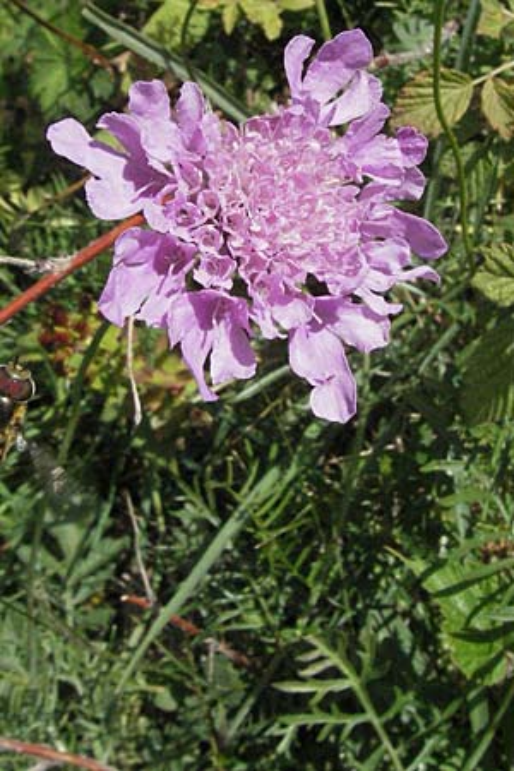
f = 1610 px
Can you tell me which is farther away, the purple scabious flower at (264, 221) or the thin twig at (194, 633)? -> thin twig
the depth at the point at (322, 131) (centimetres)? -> 14.4
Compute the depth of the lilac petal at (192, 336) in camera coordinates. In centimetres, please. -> 14.0
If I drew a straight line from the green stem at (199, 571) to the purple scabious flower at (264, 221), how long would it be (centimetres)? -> 5.6
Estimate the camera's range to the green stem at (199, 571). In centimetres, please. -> 18.4
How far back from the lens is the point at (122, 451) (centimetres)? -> 20.5
